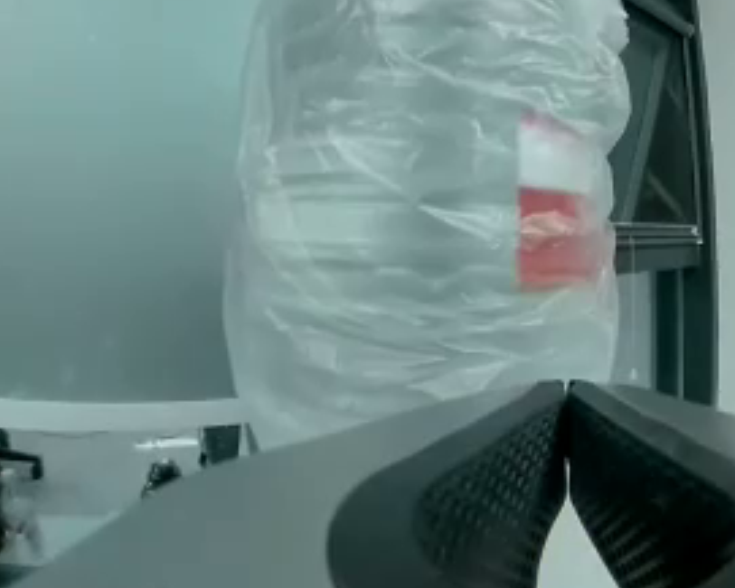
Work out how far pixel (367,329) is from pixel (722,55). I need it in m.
1.494 m.
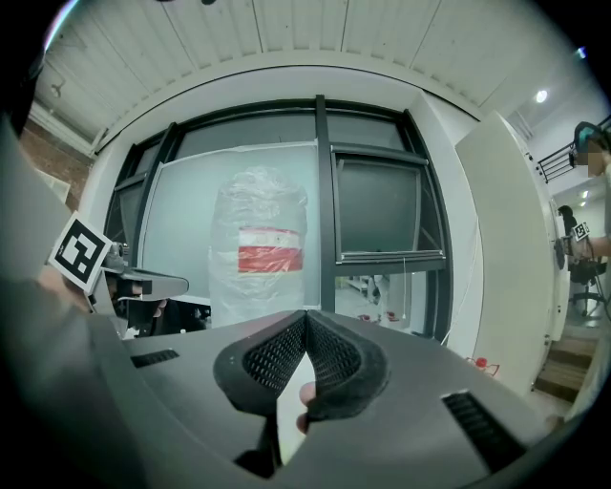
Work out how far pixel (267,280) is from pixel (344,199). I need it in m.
0.895 m.
